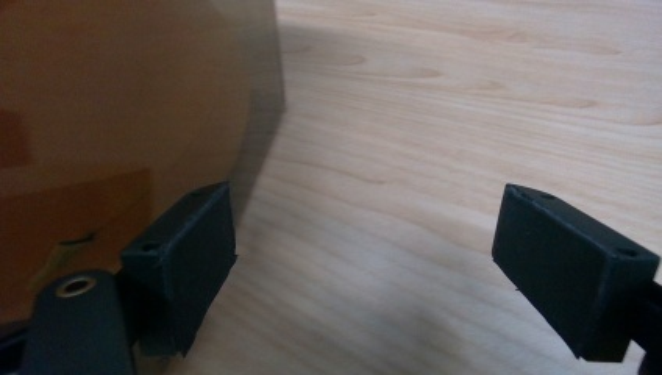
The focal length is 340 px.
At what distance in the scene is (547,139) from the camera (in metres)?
0.168

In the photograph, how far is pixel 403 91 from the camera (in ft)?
0.659

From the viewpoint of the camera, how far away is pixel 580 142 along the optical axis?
165 millimetres

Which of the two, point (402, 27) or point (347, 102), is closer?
point (347, 102)

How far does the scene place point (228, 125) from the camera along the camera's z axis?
0.187 m

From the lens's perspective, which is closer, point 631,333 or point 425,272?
point 631,333

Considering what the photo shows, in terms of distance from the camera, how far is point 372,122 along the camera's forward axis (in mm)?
186

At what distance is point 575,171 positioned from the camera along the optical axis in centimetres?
15.5

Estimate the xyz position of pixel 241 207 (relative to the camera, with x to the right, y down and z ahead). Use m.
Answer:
(-0.041, 0.009, 0.158)

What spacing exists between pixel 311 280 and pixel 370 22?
206 mm

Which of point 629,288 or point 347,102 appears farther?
point 347,102

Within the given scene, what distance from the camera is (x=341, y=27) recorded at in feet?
0.835

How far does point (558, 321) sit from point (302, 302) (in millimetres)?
81

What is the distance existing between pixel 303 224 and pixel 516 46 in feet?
0.614

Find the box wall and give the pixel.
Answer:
(117, 100)

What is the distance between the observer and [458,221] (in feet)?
0.471

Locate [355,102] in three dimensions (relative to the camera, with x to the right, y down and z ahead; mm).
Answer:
(14, -49, 198)

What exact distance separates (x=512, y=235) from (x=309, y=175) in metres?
0.097
